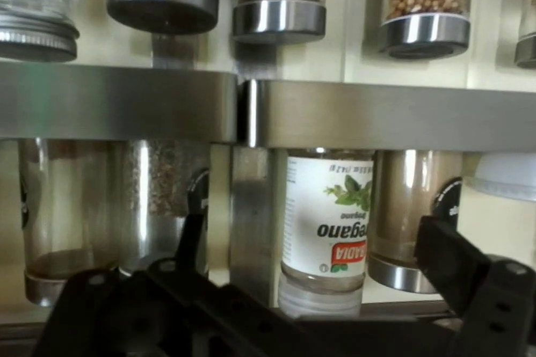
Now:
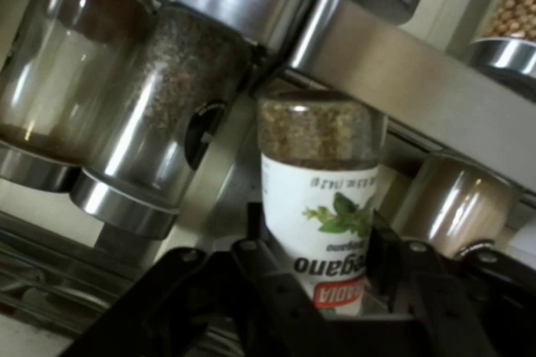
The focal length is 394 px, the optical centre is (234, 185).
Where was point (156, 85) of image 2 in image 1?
[149, 184]
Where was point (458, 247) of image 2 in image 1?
[434, 195]
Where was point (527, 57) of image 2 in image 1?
[429, 26]
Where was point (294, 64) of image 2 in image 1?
[251, 144]
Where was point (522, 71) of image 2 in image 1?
[430, 39]
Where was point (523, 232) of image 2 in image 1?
[482, 162]
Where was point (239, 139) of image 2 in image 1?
[227, 179]
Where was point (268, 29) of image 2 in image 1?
[220, 131]
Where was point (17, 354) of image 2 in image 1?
out of view
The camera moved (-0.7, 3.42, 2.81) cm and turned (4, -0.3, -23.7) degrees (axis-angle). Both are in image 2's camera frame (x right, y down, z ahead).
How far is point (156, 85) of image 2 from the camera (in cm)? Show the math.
Match in image 1: (149, 184)
Lens distortion: small
With the camera's turn undone = (149, 184) rotated by (-4, 0.3, 23.7) degrees = (153, 177)
Disparity in y = 177 - 85 = 92 px
Pixels from centre = 177 - 185 = -8 px
Depth = (focal length * move down - pixels from centre * move ahead) / disparity = (394 * 3.42 - (-8) * 2.81) / 92 = (1347.48 - (-22.48)) / 92 = 1369.96 / 92 = 14.9 cm
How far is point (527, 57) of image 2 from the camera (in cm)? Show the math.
Match in image 1: (429, 26)
Lens distortion: small
With the camera's turn undone = (429, 26) rotated by (-4, 0.3, 23.7) degrees = (469, 146)
Disparity in y = 146 - 57 = 89 px
Pixels from centre = 146 - 185 = -39 px
Depth = (focal length * move down - pixels from centre * move ahead) / disparity = (394 * 3.42 - (-39) * 2.81) / 89 = (1347.48 - (-109.59)) / 89 = 1457.07 / 89 = 16.4 cm
